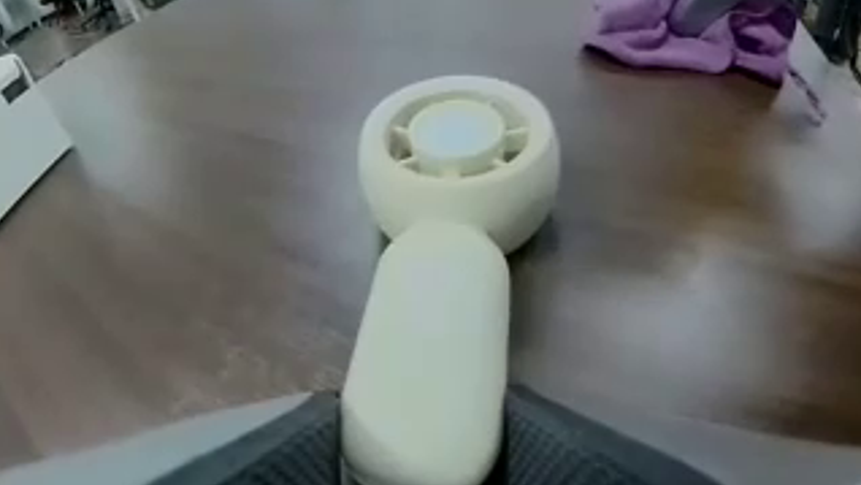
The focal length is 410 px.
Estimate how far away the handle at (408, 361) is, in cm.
10.1
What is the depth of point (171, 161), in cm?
22.4
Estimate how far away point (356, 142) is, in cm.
21.3
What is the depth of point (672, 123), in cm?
19.6
